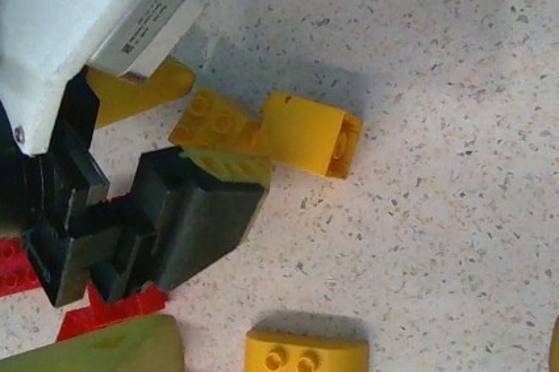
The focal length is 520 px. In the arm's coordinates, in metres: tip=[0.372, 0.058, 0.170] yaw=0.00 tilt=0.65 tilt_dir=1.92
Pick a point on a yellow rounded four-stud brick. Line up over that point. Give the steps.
Yellow rounded four-stud brick: at (307, 371)
Going straight down, the gripper lands at: (449, 270)
Offset right in the picture ≈ -0.065 m
Offset up in the picture ≈ -0.045 m
Picture right, in the arm's axes = (cos(yaw), sin(yaw)) = (cos(0.00), sin(0.00)) = (1.000, 0.000)
Picture up, in the arm's axes = (-sin(yaw), cos(yaw)) = (0.000, 1.000)
Move = offset right · picture right + offset up · picture up = -0.065 · (1.000, 0.000) + (-0.045) · (0.000, 1.000) = (-0.065, -0.045) m
New position = tip + move = (0.372, 0.058) + (-0.065, -0.045) = (0.307, 0.013) m
Distance to move = √((-0.065)² + (-0.045)²) = 0.079 m
Already lined up (within 0.02 m)? 0.079 ≥ 0.02, so no
